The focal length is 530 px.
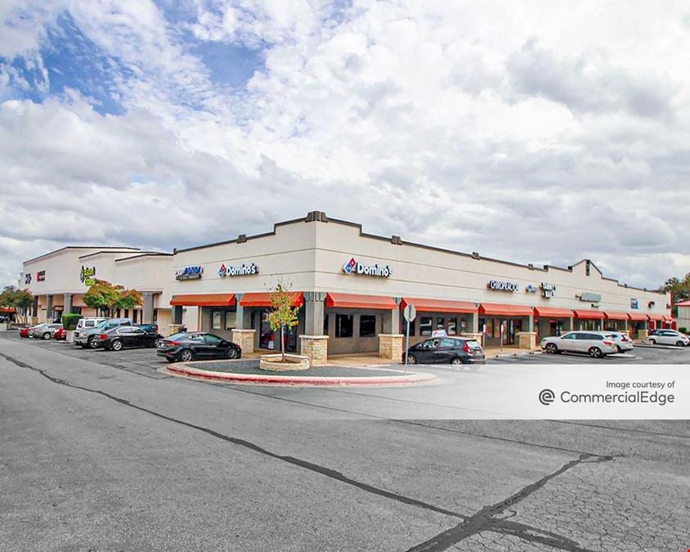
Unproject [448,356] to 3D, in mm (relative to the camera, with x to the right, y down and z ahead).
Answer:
(4628, 3622, 23531)

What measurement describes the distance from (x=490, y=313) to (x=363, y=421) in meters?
25.3

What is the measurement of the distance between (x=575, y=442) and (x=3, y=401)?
12650mm

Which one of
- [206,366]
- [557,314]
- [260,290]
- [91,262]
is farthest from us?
[91,262]

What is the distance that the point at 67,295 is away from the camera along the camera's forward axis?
5825cm

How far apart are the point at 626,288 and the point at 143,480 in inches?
2411

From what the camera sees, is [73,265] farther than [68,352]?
Yes

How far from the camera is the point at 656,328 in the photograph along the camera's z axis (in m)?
67.1

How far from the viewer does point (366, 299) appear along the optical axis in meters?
26.2

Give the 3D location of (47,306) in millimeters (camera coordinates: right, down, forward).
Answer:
(-35972, 3662, 63656)

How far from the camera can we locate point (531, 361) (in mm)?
27766

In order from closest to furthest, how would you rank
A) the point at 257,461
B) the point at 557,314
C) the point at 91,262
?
1. the point at 257,461
2. the point at 557,314
3. the point at 91,262

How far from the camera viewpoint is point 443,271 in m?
31.8

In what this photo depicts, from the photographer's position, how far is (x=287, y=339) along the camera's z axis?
1096 inches

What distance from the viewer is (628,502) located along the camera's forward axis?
6027 mm

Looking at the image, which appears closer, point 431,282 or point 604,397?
point 604,397

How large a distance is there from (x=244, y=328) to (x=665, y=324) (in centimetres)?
6261

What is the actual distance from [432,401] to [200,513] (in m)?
8.98

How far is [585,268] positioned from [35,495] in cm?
5066

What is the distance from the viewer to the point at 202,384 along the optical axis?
54.9 ft

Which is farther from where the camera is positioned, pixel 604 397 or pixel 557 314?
pixel 557 314

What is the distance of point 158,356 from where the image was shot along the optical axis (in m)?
25.8

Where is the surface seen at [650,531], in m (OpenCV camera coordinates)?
(3.00, 2.51, 5.16)
